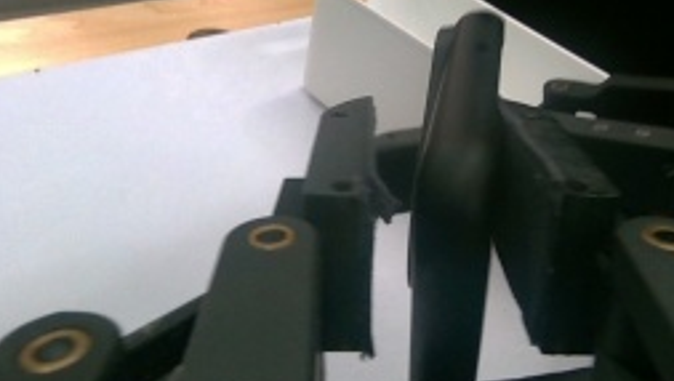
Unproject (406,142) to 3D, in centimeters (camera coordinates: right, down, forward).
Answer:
(1.9, -1.3, 15.9)

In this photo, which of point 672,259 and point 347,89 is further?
point 347,89

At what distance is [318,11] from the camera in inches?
14.93

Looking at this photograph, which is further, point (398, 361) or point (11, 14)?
point (11, 14)

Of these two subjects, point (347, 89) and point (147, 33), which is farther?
point (147, 33)

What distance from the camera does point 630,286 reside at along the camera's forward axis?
0.07 m

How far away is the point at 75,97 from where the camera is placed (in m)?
0.38

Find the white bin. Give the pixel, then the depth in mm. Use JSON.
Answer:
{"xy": [395, 35], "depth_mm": 338}

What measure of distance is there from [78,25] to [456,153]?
451 millimetres

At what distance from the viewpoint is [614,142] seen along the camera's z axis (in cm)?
14.1

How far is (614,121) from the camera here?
6.29 inches

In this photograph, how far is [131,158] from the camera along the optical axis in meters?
0.35

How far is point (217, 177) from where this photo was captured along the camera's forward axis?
35.0 centimetres

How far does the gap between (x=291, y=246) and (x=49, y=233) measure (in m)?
0.26

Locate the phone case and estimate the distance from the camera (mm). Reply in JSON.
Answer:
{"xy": [454, 209], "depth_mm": 101}

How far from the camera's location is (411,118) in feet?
1.17

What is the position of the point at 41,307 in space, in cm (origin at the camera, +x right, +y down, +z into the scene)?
(-13.0, 5.1, 26.9)

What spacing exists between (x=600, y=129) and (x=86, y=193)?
268 millimetres

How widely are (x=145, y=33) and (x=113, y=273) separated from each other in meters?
0.26
